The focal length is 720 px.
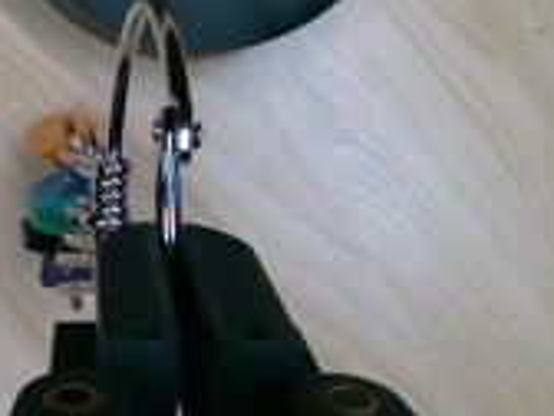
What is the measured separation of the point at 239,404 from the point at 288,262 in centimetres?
23.0

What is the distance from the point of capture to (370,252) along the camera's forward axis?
0.32 m

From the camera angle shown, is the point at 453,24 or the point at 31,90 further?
the point at 453,24

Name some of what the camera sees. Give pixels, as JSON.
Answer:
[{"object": "large silver metal key ring", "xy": [150, 110]}]

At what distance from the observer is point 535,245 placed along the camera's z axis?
352 mm

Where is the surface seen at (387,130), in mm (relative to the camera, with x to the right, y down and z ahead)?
(43, -32, 320)

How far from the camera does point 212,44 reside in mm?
283

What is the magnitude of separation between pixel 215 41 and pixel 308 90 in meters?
0.04

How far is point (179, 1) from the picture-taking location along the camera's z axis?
0.28 metres

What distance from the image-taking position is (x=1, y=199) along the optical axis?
262 mm

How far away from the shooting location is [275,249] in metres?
0.31

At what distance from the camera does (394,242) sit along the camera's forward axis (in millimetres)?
326

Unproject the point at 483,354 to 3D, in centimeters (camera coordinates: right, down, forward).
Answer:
(9.0, 6.7, 34.7)

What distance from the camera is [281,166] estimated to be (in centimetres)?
30.4

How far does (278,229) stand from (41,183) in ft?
0.33

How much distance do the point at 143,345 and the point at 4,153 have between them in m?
0.21

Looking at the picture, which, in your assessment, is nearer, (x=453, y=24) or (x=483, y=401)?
(x=453, y=24)

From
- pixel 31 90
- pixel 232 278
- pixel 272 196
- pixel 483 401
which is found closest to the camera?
pixel 232 278
